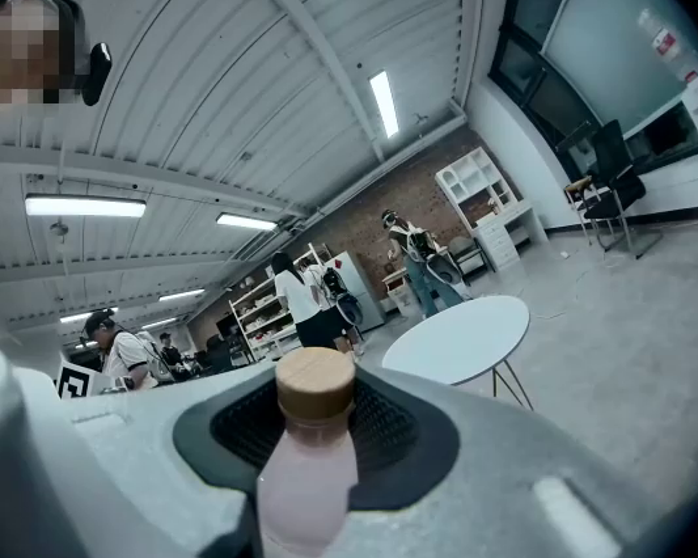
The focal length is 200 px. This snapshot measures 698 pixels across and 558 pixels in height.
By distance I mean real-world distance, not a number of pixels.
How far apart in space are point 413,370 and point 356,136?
133.27 inches

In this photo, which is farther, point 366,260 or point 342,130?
point 366,260

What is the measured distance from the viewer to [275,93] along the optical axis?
144.4 centimetres

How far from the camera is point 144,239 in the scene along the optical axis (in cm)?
208.4

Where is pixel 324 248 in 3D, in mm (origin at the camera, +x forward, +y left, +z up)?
(4381, 553, 691)

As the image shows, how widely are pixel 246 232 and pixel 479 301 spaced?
428.1 centimetres

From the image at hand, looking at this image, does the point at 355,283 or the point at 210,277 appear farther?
the point at 210,277

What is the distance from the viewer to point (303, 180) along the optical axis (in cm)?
322.0

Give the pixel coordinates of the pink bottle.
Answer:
(305,487)

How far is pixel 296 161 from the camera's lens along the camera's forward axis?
268.0cm

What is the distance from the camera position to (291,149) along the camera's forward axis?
2374mm

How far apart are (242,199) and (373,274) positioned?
288.5 cm

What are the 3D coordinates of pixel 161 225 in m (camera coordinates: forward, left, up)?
(2.118, 2.757, 0.765)

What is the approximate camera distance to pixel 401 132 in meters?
3.22

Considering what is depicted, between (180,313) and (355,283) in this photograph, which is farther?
(180,313)

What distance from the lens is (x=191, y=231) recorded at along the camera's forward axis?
2.70 m

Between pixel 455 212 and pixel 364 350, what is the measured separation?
118.63 inches

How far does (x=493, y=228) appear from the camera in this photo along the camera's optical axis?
9.311 feet
